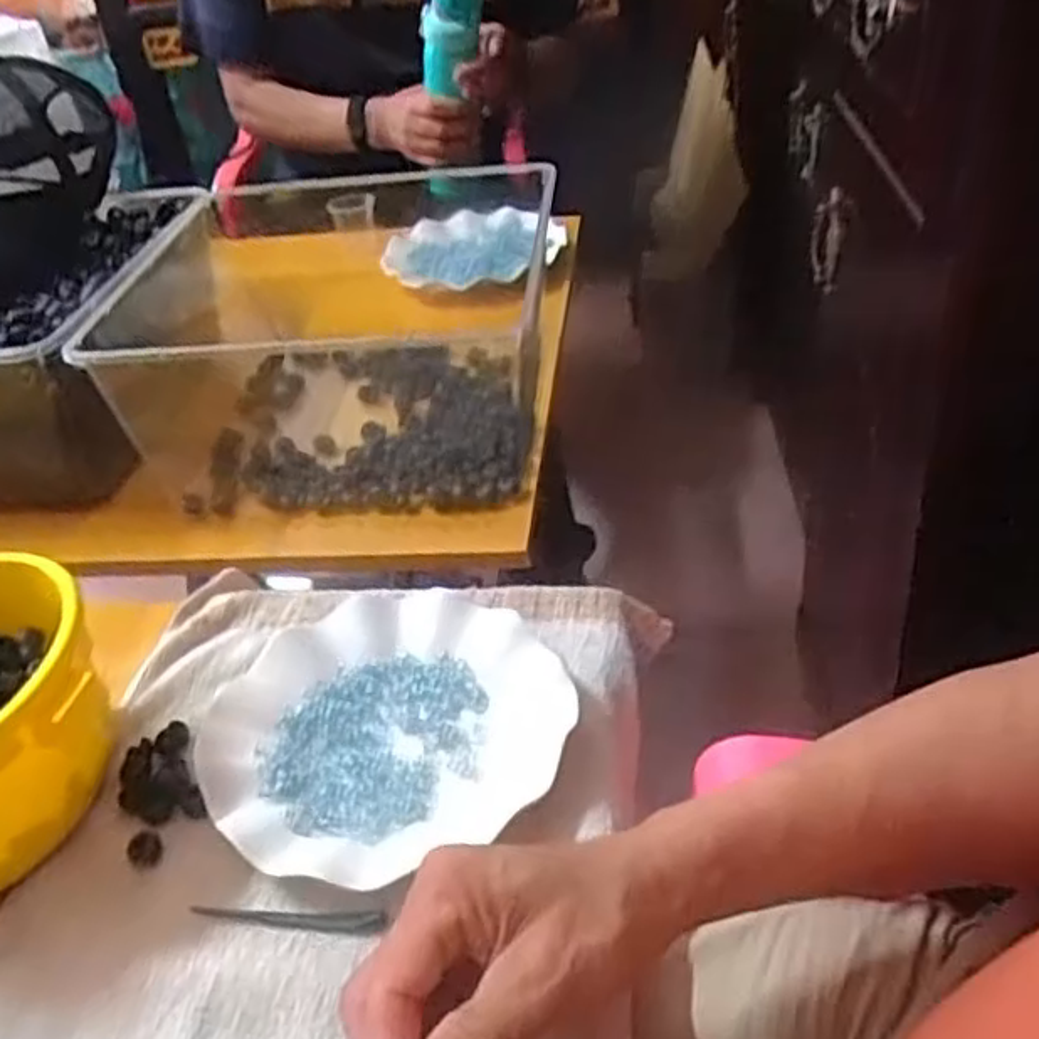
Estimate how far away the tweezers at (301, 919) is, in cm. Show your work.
Opposite edges: (193, 913), (388, 918)
Actual size across the line of sight ≈ 8.7 cm
Size in the image = √((388 - 193)² + (918 - 913)²) = 195 px
Focal length ≈ 1000 px
Distance from the camera = focal length × actual size / size in the image = 1000 × 8.7 / 195 = 44.6 cm
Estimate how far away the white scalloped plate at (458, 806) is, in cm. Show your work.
Opposite edges: (197, 728), (575, 726)
Actual size across the line of sight ≈ 19.4 cm
Size in the image = √((575 - 197)² + (728 - 726)²) = 378 px
Distance from the camera = focal length × actual size / size in the image = 1000 × 19.4 / 378 = 51.3 cm
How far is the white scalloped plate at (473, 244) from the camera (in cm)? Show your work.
Opposite edges: (380, 263), (567, 236)
Actual size across the line of sight ≈ 18.7 cm
Size in the image = √((567 - 380)² + (263 - 236)²) = 189 px
Distance from the camera = focal length × actual size / size in the image = 1000 × 18.7 / 189 = 98.9 cm
